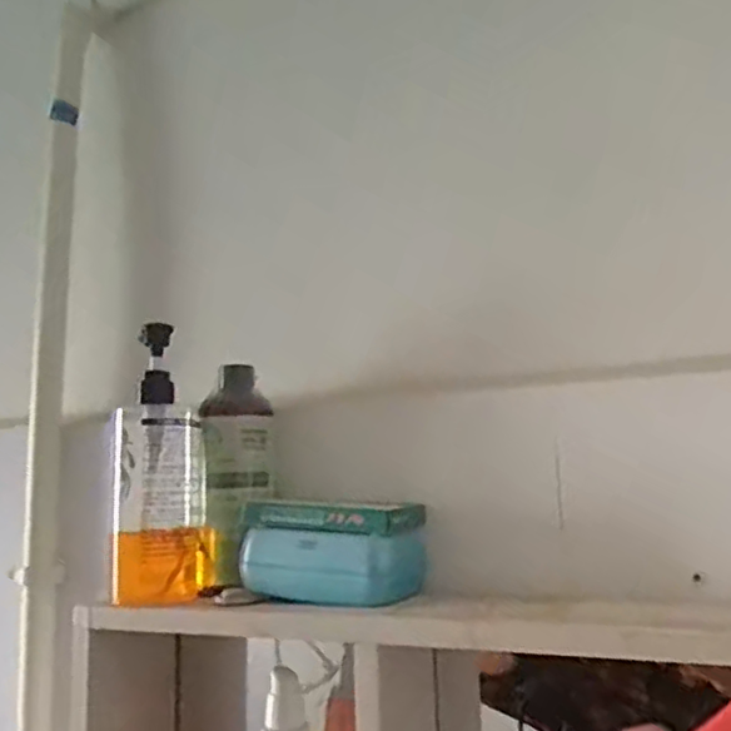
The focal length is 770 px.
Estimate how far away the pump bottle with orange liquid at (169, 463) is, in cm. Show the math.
Edge pixels: (163, 322), (163, 605)
Physical size: about 19.3 cm
Apparent size = 605 - 322 = 283 px
Depth = focal length * physical size / apparent size = 770 * 19.3 / 283 = 52.5 cm
